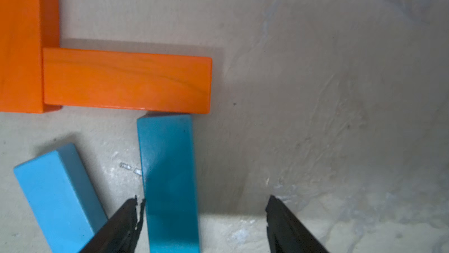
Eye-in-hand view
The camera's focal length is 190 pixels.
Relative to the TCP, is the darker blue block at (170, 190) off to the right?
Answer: No.
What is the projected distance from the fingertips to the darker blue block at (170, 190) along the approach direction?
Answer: Approximately 12 millimeters.
